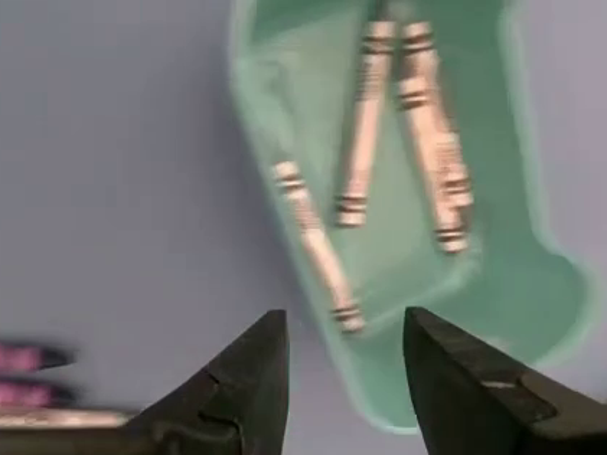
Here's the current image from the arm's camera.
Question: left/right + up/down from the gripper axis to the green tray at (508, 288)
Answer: 8.0 centimeters right, 2.9 centimeters down

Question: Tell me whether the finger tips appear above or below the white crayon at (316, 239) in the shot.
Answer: Below

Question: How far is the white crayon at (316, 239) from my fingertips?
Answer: Approximately 8.3 centimeters

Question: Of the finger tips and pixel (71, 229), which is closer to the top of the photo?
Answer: Pixel (71, 229)

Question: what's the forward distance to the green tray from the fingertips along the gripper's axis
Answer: Approximately 9.3 centimeters

